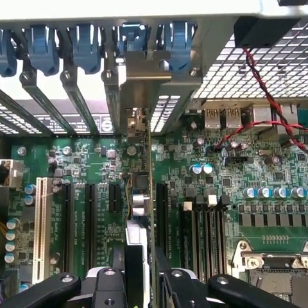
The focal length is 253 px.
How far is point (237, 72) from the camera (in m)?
0.152
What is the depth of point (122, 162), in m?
0.227
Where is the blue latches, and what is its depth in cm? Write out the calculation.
Pixel: (86, 45)
Edges: (73, 50), (98, 47)
Span in the image = sqrt((98 - 73)^2 + (50 - 47)^2) = 25 px
Real span ≈ 1.1 cm
Distance = focal length * real span / span in the image = 253 * 1.1 / 25 = 11.1 cm
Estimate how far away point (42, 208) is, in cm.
21.1
